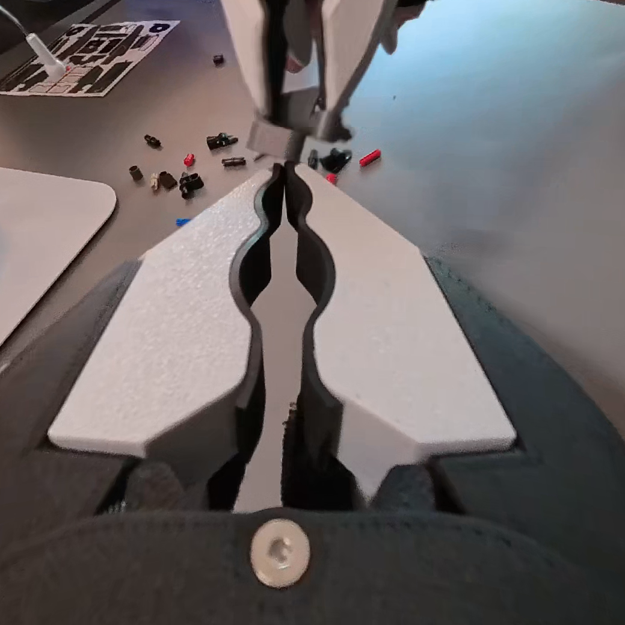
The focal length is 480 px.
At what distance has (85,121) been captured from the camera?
38.5 cm

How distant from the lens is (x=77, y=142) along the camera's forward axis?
368mm

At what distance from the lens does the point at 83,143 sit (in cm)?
36.5

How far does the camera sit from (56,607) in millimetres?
51

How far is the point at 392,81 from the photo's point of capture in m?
0.338

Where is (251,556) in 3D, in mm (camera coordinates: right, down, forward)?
(-7, 23, 56)

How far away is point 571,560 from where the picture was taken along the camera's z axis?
6.1cm

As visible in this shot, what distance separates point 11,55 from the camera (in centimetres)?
50.2

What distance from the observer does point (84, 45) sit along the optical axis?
479 mm

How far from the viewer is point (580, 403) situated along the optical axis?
75 mm
